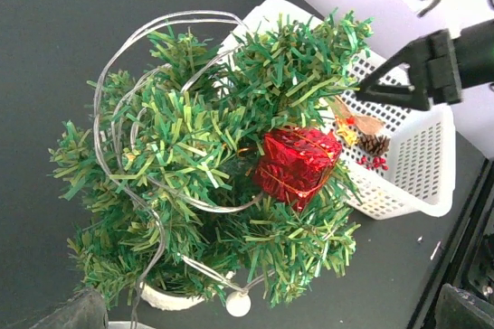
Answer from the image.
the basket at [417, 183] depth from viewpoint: 513 mm.
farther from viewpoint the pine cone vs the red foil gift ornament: The pine cone.
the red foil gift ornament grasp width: 37 mm.
